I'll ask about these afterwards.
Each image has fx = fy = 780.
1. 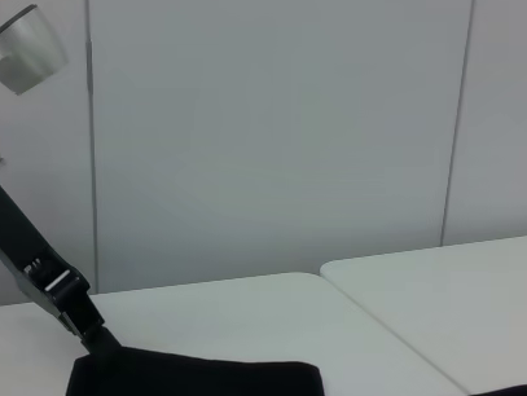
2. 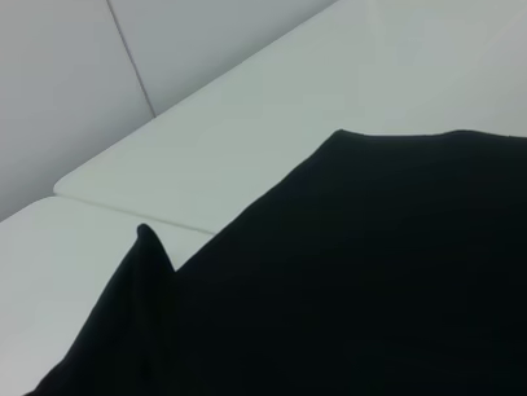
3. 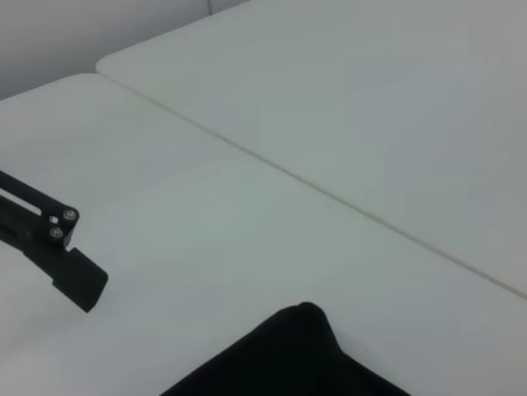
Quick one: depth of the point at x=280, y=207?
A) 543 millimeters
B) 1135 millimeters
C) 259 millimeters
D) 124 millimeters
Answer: A)
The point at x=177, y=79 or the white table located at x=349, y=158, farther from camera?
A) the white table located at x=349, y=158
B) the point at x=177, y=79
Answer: B)
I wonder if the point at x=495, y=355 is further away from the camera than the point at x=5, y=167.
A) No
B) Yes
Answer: A)
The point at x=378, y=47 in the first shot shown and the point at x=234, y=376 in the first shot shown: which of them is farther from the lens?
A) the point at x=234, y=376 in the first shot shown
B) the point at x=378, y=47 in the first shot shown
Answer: B)
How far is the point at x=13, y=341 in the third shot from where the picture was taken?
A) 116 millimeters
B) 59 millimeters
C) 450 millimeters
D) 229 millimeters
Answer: C)
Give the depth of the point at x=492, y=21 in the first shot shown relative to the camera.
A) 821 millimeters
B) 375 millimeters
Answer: A)
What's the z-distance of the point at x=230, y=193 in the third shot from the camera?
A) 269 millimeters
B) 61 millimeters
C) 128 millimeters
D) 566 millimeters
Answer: D)
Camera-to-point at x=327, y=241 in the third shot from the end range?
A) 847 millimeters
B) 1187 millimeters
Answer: A)
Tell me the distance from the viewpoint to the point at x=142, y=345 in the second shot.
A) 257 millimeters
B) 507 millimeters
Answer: B)
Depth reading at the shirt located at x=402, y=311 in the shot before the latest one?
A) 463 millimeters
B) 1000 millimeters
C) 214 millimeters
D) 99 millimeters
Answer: A)
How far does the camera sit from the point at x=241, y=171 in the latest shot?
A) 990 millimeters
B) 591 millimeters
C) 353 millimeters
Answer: B)
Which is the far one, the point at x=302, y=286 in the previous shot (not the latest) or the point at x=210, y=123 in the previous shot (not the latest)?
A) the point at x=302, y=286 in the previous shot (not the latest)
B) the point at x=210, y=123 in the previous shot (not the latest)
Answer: B)
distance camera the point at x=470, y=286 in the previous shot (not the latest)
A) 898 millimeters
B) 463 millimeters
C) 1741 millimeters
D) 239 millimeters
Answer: B)
